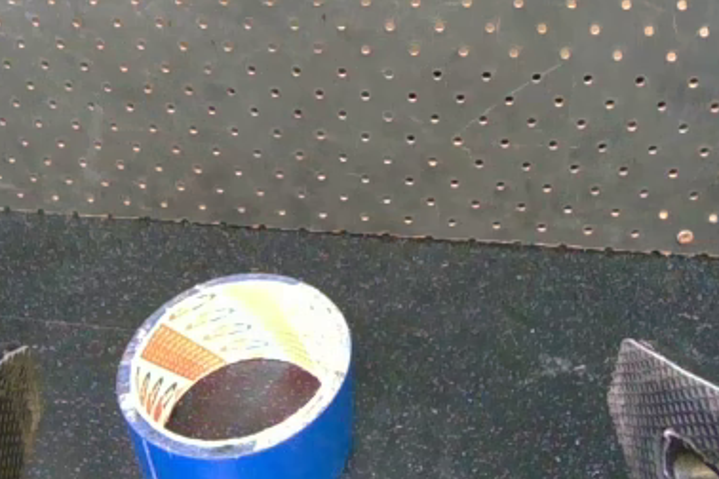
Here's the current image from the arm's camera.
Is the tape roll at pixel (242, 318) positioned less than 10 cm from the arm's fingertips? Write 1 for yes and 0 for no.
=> 0
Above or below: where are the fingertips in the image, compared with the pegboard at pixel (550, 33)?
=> below
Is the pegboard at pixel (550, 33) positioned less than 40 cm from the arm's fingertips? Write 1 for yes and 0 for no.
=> 1
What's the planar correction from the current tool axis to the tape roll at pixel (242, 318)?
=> left: 4.0 cm / down: 12.1 cm
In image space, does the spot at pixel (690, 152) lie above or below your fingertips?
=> above
